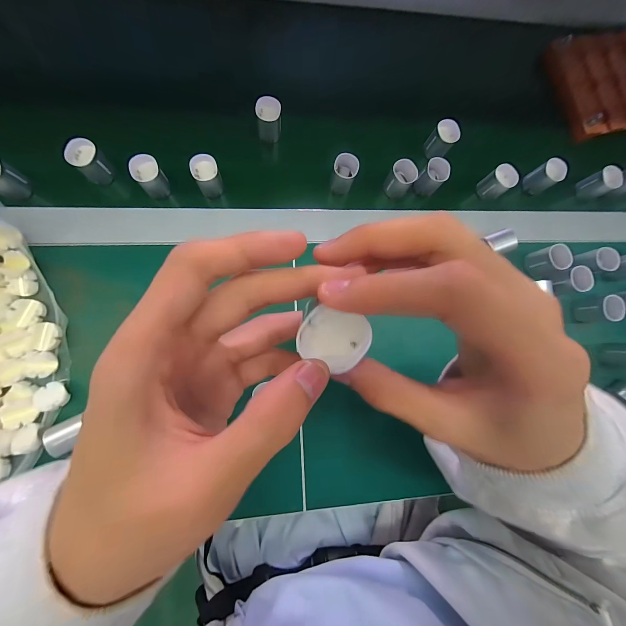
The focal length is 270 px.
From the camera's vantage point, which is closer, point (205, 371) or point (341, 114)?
point (205, 371)

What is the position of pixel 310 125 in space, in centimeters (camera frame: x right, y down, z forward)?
(-0.6, -48.1, 69.9)

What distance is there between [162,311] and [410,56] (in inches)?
29.48

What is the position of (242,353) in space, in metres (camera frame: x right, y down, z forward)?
(-0.034, 0.020, 0.133)

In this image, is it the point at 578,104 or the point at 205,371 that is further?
the point at 578,104

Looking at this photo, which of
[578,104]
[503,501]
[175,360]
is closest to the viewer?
[175,360]

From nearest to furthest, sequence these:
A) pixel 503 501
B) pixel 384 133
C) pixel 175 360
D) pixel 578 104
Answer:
pixel 175 360 < pixel 503 501 < pixel 578 104 < pixel 384 133

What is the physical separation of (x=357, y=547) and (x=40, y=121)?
5.094 ft

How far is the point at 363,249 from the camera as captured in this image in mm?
111

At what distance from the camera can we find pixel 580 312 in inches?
13.34

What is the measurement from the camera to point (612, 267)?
0.324 m

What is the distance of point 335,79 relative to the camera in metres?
0.641

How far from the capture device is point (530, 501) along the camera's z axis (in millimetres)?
149

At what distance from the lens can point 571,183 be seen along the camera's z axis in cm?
38.6

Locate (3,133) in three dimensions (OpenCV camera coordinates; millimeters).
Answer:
(-1050, -609, 924)

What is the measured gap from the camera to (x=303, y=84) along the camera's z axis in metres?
0.664

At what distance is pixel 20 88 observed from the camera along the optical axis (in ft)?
2.966

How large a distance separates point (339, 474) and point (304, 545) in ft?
0.285

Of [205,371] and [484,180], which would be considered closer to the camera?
[205,371]

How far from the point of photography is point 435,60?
0.541 meters

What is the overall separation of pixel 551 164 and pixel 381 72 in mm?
456

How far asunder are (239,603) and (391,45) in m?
0.932

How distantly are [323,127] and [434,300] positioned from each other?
30.32 inches
